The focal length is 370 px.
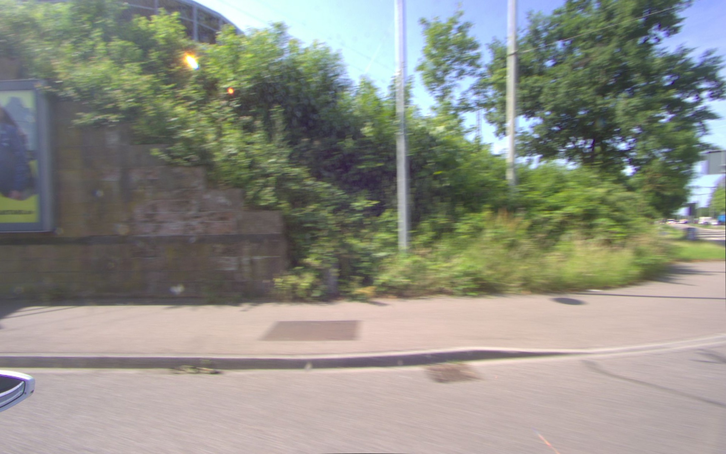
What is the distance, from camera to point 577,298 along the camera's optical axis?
7285 mm

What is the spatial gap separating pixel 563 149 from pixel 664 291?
96.2 ft

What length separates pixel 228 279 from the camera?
7.23m

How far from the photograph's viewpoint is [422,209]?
9760mm

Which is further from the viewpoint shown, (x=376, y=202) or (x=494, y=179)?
(x=494, y=179)

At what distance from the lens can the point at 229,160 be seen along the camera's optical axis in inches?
306

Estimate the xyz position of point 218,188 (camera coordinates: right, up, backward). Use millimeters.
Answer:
(-2861, 863, -7312)

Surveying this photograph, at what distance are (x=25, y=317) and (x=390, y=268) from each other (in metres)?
6.17

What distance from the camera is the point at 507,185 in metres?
12.2

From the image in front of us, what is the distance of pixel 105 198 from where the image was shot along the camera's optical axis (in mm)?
7405

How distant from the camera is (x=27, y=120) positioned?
7.21 metres

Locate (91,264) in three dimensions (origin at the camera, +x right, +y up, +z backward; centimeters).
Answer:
(-542, -58, -739)

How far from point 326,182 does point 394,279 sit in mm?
3701

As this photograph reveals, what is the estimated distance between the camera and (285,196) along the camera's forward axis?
8.00m

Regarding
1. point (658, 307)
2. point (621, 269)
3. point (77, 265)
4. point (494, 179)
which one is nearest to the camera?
point (658, 307)

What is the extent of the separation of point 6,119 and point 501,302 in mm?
9996

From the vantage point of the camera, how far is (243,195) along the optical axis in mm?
7323

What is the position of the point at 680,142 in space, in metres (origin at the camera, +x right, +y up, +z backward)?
(19.69, 5.43, -23.04)

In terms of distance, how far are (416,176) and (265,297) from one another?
5.97m

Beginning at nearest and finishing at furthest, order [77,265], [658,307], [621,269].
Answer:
1. [658,307]
2. [77,265]
3. [621,269]

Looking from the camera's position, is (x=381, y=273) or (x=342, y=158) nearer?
(x=381, y=273)

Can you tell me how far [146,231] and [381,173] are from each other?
5.66 meters

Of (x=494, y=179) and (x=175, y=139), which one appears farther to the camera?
(x=494, y=179)
